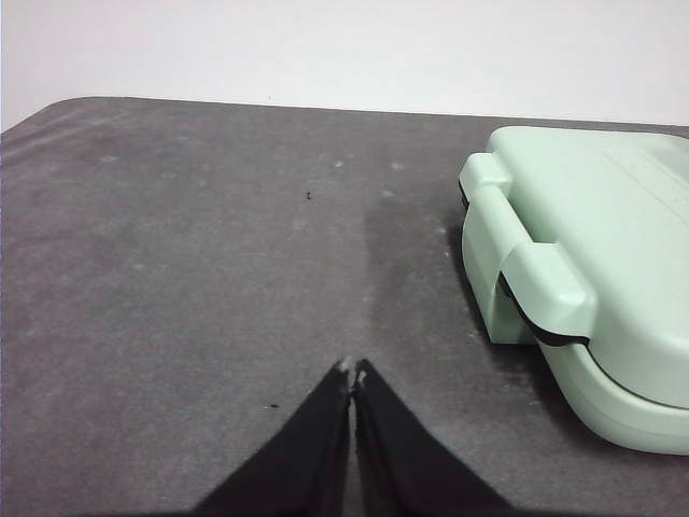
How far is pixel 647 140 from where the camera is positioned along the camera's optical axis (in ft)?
1.23

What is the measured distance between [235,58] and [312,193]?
30.2 cm

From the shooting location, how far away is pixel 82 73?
2.163ft

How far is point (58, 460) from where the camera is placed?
0.734 ft

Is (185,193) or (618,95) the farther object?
(618,95)

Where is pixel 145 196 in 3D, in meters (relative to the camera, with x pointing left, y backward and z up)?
(0.185, -0.439, 0.056)

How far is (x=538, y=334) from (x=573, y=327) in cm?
1.5

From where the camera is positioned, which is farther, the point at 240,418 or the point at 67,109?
the point at 67,109

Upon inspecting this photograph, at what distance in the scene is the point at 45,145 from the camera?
522 millimetres

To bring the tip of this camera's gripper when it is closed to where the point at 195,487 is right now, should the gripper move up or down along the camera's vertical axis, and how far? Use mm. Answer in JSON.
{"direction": "down", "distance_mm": 74}

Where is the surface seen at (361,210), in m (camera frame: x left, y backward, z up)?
(-0.008, -0.441, 0.044)

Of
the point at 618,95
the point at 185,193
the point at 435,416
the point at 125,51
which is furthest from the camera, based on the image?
the point at 618,95

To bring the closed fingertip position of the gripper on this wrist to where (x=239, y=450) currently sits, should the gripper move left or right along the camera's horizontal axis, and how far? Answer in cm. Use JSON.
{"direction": "left", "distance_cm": 5.4}

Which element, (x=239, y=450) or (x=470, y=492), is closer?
(x=470, y=492)

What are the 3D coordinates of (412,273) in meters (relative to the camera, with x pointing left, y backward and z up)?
(-0.045, -0.364, -0.010)

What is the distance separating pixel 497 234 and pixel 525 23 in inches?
19.18

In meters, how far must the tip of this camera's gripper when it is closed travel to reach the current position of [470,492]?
0.07

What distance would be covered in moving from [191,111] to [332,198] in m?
0.30

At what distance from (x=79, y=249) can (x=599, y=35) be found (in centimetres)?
66.7

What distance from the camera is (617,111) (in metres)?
0.71

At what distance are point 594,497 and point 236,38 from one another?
63.3 centimetres

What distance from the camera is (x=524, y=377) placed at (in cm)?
28.2

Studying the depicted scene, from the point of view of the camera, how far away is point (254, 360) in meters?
0.28

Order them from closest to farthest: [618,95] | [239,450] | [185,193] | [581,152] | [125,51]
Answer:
1. [239,450]
2. [581,152]
3. [185,193]
4. [125,51]
5. [618,95]

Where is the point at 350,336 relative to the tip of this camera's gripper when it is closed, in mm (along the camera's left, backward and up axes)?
(1, -171, -21)

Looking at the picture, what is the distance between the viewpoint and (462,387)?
0.27 metres

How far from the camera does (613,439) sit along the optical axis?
0.722 feet
